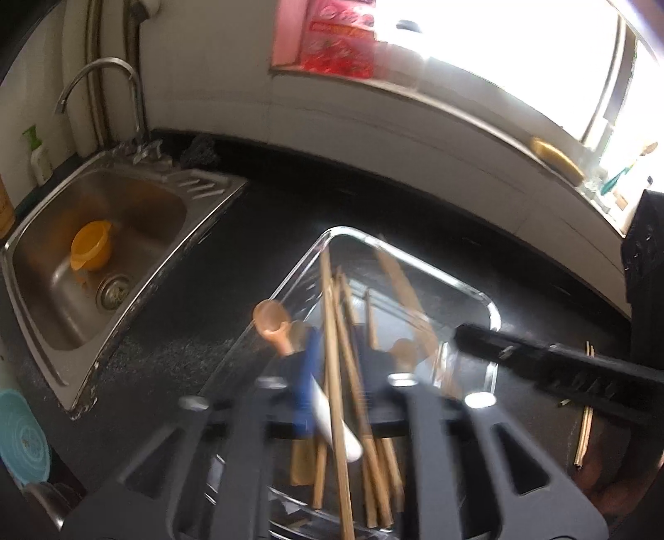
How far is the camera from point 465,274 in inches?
12.57

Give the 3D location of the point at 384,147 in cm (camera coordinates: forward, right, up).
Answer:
(33.1, 7.4, 17.4)

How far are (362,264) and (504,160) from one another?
0.257m

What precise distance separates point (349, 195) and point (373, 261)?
0.516ft

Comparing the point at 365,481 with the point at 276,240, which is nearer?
the point at 365,481

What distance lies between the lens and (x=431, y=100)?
0.280 meters

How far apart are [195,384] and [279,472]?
100 millimetres

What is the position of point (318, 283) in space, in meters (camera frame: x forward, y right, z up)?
(0.248, -0.014, -0.015)

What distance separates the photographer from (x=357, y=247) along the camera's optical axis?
0.874 ft

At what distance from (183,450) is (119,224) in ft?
2.097

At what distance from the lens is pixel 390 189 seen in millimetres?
365

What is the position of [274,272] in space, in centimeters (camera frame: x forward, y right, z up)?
(26.8, -6.2, -0.4)

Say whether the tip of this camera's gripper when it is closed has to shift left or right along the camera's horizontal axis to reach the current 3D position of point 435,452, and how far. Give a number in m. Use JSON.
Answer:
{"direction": "right", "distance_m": 0.025}

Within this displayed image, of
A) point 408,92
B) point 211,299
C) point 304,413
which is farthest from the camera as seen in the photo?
point 408,92

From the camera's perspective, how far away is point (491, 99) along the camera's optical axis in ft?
0.905

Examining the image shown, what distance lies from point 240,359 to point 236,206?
21.3cm

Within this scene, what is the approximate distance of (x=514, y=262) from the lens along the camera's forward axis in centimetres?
36.1

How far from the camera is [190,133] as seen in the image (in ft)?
1.279

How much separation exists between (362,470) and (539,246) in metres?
0.435

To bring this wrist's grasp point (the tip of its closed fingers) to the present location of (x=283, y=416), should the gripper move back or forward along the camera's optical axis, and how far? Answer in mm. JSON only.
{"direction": "back", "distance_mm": 63}

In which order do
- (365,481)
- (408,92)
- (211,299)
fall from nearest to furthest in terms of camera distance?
(365,481) < (211,299) < (408,92)

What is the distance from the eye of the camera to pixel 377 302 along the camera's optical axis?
0.266 m

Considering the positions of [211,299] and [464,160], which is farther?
[464,160]

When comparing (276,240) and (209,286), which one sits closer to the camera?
(209,286)

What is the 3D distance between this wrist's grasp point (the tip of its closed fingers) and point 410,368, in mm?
128

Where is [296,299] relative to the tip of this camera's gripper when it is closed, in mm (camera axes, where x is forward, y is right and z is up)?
(90, -32, 8)

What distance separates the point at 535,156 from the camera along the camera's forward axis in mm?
262
